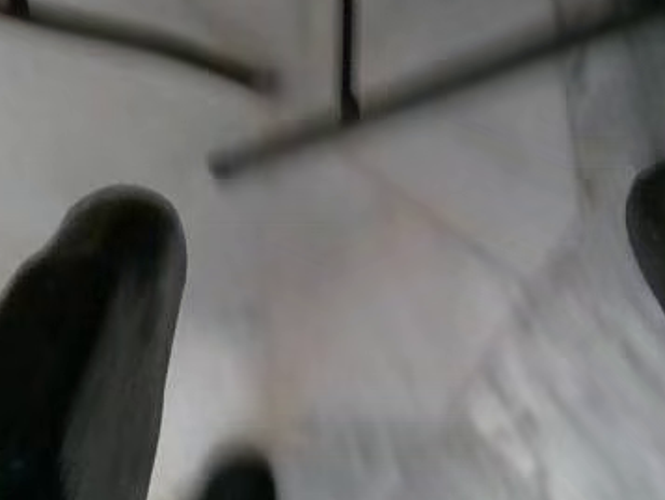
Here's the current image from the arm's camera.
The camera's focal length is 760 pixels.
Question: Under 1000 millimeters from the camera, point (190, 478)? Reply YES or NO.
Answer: YES

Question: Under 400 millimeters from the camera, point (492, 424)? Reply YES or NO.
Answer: NO

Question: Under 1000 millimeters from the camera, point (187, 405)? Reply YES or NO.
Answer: YES

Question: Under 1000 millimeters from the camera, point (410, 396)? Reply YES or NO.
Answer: YES

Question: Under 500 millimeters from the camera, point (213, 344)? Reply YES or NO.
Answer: NO

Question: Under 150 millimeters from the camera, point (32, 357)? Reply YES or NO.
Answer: YES

